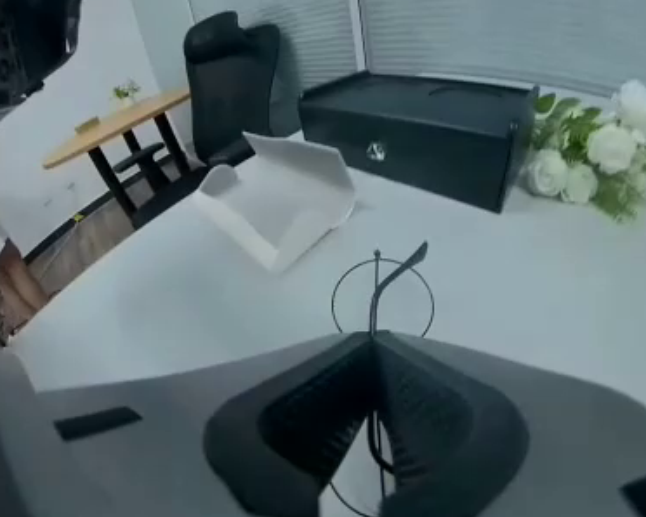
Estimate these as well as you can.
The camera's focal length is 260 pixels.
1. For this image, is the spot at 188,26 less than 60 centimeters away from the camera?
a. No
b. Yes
a
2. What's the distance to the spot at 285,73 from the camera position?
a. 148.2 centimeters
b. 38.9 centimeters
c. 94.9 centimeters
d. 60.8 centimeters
c
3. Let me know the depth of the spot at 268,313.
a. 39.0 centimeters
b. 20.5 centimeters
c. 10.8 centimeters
b
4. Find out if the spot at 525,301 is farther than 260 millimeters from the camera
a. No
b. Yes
a
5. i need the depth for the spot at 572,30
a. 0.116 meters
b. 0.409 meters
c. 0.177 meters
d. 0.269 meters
d
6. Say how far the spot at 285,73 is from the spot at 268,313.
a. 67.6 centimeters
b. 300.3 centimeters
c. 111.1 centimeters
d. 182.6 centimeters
c
